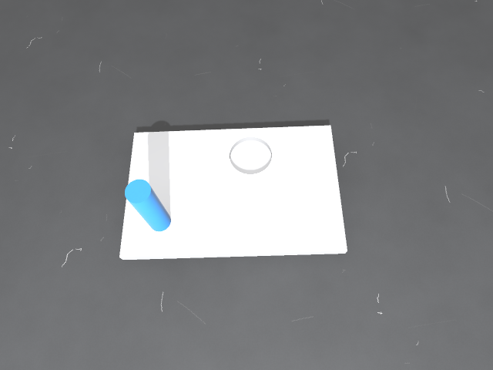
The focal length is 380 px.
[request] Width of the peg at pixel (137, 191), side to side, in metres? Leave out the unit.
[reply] 0.016
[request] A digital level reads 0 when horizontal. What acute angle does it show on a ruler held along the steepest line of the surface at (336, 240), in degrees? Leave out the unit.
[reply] 0
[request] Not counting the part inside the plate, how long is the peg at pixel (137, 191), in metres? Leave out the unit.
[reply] 0.055
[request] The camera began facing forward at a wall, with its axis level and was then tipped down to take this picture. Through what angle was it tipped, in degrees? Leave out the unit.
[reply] 66
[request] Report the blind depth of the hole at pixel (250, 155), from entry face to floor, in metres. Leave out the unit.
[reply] 0.005
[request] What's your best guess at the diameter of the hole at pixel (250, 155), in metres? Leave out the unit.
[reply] 0.033
